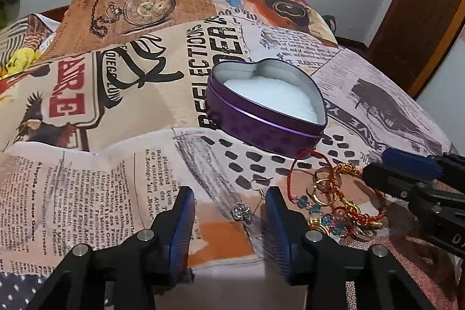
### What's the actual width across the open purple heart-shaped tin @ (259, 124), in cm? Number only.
9.4

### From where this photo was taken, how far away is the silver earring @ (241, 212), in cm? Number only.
13.0

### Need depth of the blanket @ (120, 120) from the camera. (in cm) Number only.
17.9

